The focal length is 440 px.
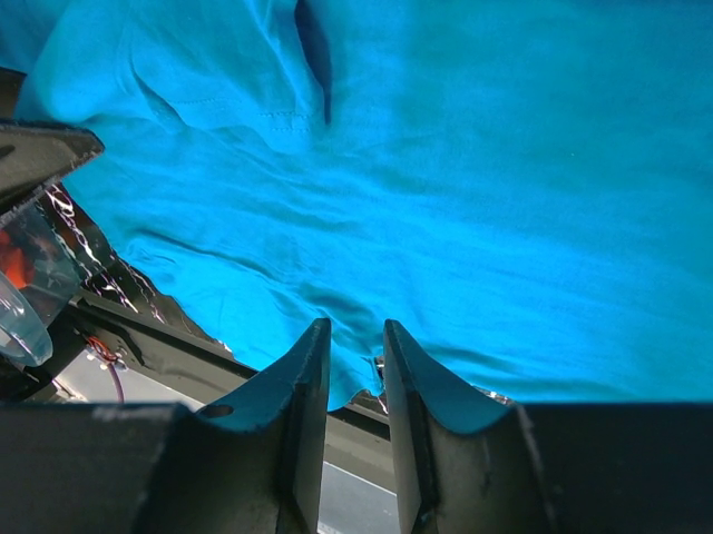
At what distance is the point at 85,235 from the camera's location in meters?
0.359

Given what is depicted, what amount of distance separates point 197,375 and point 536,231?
414 mm

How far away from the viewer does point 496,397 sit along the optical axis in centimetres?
26.2

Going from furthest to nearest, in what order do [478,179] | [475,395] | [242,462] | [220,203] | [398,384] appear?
[220,203] → [478,179] → [398,384] → [475,395] → [242,462]

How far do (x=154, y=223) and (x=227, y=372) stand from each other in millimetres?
195

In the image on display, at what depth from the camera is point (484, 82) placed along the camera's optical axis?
143mm

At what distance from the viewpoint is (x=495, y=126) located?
0.151m

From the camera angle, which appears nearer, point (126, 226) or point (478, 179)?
point (478, 179)

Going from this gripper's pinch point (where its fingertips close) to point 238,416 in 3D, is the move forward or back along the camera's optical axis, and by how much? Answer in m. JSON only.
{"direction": "back", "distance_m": 0.079}

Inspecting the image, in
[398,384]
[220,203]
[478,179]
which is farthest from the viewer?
[220,203]

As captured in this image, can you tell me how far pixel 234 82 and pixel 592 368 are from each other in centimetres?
20.6

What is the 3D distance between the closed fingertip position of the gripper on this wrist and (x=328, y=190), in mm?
82

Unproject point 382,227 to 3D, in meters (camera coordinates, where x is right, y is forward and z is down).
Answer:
(0.010, 0.208, -0.021)

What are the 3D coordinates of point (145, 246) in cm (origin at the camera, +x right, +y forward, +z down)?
(-15.5, 31.1, -1.8)

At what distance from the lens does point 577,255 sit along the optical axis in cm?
17.3

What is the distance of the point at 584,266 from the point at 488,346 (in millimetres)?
76

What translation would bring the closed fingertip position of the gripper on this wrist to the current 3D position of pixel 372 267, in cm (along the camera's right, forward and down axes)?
(0.8, 8.1, -2.2)

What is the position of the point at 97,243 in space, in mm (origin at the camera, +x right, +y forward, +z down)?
(-220, 361, -24)

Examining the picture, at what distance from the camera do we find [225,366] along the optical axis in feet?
1.412

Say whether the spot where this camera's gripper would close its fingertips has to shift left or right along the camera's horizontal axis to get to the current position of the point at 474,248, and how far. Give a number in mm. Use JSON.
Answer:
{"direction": "right", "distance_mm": 52}

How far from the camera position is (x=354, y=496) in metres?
0.534

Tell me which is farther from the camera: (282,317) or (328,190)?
(282,317)

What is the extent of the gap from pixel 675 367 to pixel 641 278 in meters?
0.055

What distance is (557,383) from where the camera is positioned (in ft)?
0.759

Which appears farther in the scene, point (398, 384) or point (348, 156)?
point (348, 156)

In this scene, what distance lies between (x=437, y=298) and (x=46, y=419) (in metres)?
0.203

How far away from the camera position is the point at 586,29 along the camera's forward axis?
0.398 ft
